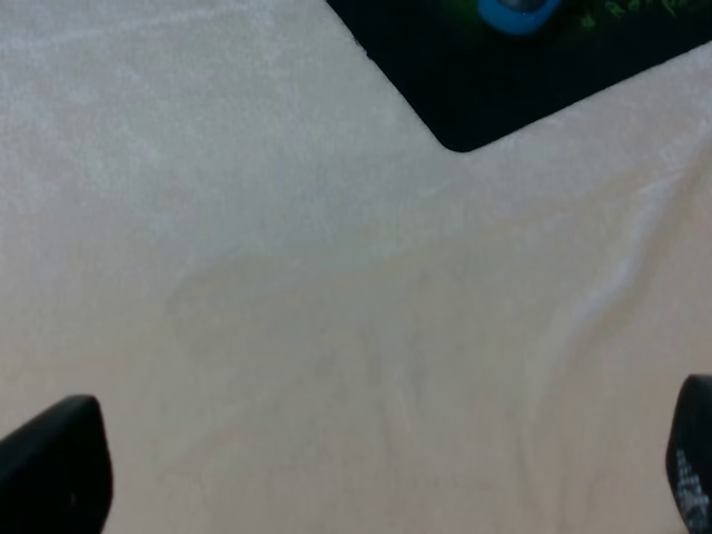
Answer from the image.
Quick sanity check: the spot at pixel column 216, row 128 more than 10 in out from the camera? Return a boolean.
True
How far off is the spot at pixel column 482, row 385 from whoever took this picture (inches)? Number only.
14.4
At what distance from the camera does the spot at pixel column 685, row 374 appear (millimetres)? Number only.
373
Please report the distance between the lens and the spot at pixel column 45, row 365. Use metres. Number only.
0.365
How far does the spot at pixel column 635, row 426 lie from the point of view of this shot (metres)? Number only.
0.108
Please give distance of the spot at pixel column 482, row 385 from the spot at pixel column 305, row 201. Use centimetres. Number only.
15.7
